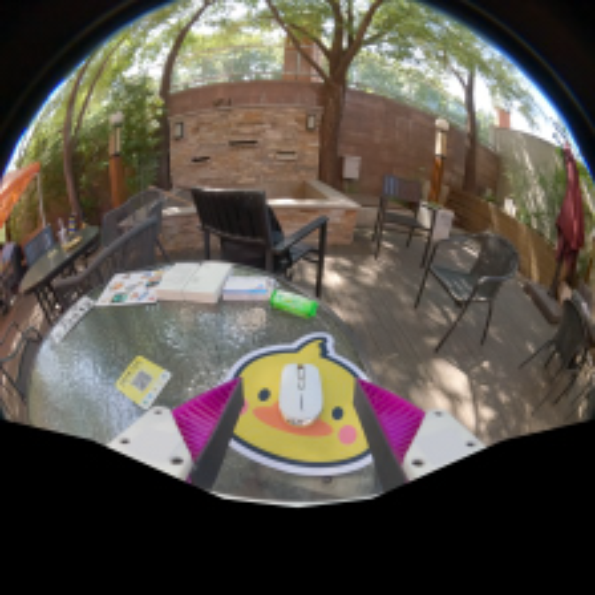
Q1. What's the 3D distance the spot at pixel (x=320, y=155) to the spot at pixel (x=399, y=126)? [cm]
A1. Best guess: 196.7 cm.

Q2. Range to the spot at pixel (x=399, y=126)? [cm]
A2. About 338.4 cm.

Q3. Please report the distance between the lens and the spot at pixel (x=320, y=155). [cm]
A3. Roughly 348.9 cm from the viewpoint.

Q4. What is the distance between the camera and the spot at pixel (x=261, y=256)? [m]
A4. Roughly 1.040 m from the viewpoint.

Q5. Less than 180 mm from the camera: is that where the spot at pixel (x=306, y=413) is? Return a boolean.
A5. false

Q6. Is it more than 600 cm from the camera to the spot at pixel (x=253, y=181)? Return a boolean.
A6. false

